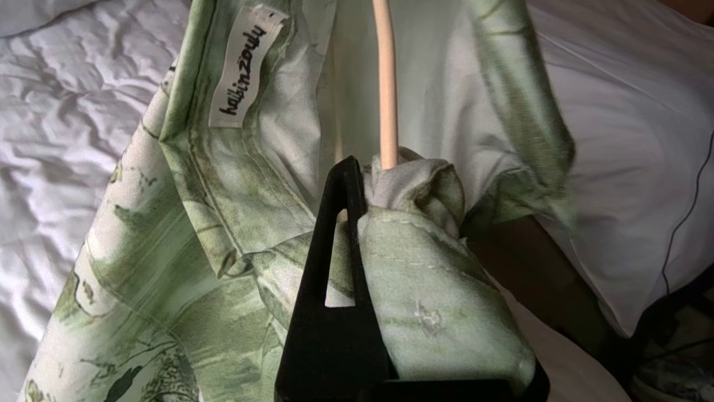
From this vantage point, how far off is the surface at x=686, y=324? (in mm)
1360 mm
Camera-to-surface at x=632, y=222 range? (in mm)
1019 mm
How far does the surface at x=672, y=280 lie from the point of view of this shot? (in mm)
1042 mm
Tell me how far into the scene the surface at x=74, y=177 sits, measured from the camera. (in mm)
537 mm
